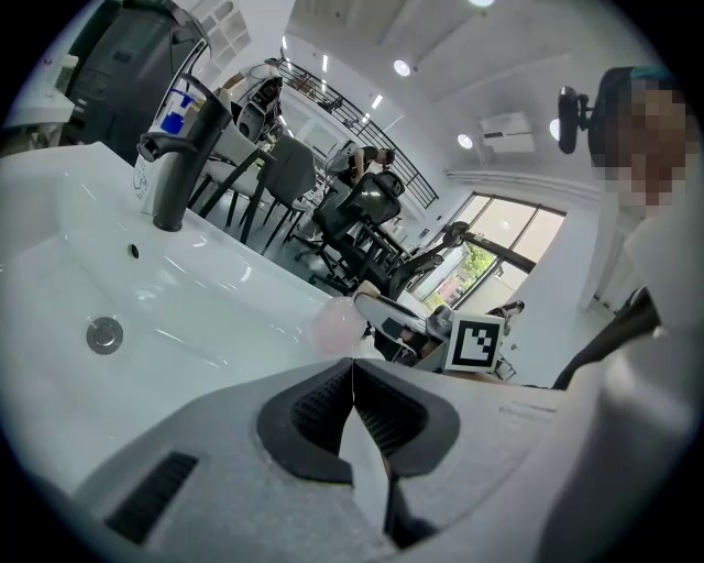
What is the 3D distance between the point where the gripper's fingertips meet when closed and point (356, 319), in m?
0.119

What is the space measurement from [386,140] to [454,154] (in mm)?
2721

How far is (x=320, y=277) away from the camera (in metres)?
1.378

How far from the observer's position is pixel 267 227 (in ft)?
5.355

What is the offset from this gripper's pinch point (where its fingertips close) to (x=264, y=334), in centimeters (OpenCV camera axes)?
(-11.4, 1.8, 7.3)

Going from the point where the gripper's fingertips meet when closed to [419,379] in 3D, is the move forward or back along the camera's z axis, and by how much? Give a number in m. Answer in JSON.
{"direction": "back", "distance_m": 0.036}

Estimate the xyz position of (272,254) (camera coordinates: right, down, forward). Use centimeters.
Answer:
(-67.2, -18.8, 131.7)

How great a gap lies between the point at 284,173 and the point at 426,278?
509.8cm

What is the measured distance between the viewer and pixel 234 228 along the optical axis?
46.31 inches

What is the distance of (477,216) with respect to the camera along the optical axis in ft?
14.715

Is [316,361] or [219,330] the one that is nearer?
[219,330]

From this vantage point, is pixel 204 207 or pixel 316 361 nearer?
pixel 316 361

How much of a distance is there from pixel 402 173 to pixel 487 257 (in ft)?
13.775

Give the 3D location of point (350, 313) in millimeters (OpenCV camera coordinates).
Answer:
(-2, 52, 229)

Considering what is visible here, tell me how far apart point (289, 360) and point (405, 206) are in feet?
22.581

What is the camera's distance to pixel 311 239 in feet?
6.391

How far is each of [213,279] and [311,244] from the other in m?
1.674

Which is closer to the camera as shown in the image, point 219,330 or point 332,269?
point 219,330

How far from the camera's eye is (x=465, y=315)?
0.518 feet

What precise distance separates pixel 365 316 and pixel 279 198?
120.2 cm

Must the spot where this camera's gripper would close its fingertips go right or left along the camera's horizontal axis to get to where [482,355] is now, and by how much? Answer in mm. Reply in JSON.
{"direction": "right", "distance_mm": 136}

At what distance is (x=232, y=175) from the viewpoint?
1.847 feet

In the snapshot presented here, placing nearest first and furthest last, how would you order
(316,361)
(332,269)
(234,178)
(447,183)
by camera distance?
1. (316,361)
2. (234,178)
3. (332,269)
4. (447,183)

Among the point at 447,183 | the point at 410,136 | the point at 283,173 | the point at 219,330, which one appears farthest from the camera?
the point at 447,183

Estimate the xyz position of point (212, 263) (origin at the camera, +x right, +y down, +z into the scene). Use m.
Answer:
(-0.197, -0.019, 0.195)

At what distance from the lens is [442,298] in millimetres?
4504

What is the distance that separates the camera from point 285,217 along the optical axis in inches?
47.37
